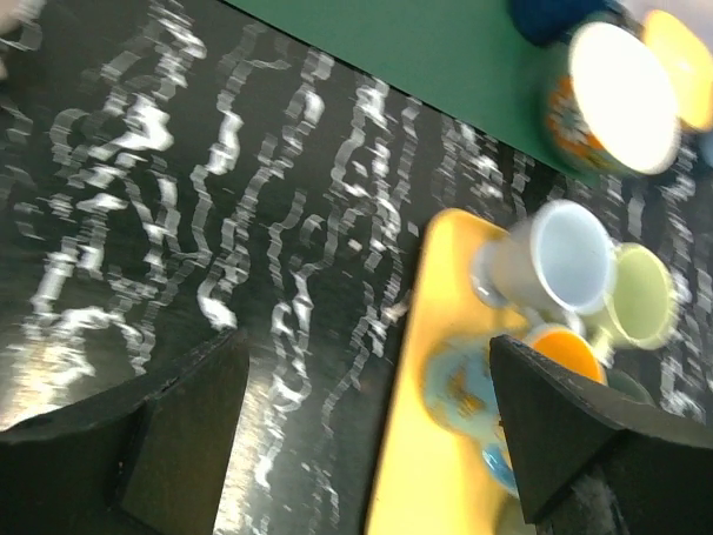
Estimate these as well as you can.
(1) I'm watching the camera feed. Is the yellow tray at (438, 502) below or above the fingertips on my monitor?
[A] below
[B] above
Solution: A
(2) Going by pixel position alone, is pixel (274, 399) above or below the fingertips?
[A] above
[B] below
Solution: B
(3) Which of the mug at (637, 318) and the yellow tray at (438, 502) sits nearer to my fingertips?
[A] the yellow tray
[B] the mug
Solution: A
